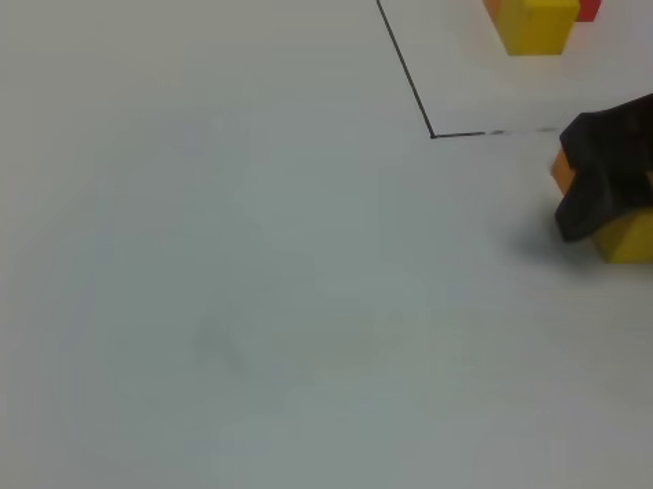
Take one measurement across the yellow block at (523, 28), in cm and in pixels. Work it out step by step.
True size ~ 5.1 cm
Opposite edges: (496, 28), (571, 28)
Size in the image = 571 - 496 = 75 px
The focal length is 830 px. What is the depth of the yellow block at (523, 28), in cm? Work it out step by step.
Depth = focal length * true size / size in the image = 830 * 5.1 / 75 = 56.4 cm
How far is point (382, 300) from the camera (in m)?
0.460
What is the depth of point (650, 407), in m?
0.425
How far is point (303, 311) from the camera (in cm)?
45.3
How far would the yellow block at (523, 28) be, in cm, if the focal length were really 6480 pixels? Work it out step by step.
Depth = focal length * true size / size in the image = 6480 * 5.1 / 75 = 440.6 cm
